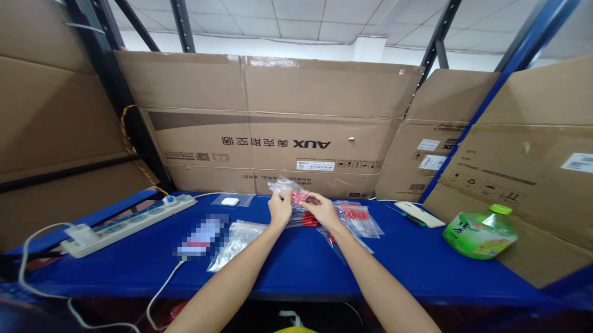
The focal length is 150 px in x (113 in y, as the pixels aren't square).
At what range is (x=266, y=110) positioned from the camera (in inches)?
18.62

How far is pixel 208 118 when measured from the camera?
491 mm

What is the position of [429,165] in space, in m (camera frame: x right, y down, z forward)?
(0.527, -0.011, 0.603)

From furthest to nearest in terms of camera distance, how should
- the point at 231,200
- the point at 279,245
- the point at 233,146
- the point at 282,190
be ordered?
the point at 231,200
the point at 233,146
the point at 282,190
the point at 279,245

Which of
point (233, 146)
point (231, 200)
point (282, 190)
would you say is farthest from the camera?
point (231, 200)

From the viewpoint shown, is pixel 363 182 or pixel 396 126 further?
pixel 363 182

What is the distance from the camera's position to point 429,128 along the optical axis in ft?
1.715

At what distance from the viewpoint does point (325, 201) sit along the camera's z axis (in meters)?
0.428

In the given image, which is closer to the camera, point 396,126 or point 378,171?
point 396,126

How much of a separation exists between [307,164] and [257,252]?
1.254 feet

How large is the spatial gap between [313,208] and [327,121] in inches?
14.31

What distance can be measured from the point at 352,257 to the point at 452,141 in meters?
0.637

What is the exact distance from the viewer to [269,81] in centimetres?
43.0

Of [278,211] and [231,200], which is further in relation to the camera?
[231,200]

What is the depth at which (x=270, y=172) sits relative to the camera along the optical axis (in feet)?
1.973

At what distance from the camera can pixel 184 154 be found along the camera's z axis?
0.574m

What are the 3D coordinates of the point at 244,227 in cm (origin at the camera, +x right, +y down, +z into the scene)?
(-16.9, 23.8, 44.5)

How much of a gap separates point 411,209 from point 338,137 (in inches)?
20.11

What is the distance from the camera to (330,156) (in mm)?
554

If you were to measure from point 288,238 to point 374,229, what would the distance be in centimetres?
28.1

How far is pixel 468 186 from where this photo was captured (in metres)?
0.500

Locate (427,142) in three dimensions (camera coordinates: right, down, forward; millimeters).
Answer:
(470, -125, 549)

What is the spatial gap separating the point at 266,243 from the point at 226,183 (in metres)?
0.418
